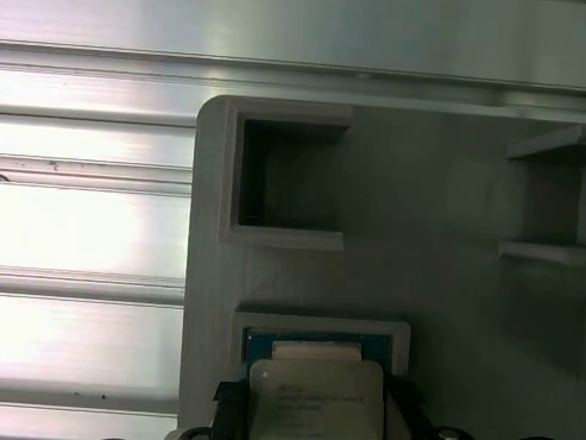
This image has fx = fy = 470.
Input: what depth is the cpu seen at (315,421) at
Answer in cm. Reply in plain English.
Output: From the viewpoint of this photo, the cpu seen at (315,421) is 14.3 cm away.
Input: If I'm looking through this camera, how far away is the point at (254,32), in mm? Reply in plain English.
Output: From the lens, the point at (254,32) is about 164 mm away.
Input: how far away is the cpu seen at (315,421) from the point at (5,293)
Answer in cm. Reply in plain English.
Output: The straight-line distance between the point at (5,293) and the cpu seen at (315,421) is 11.6 cm.
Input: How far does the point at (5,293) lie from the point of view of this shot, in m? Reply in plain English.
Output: Looking through the camera, the point at (5,293) is about 0.164 m away.
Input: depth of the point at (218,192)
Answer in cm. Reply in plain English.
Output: The range from the camera to the point at (218,192) is 16.0 cm.
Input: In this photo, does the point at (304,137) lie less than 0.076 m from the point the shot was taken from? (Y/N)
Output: N
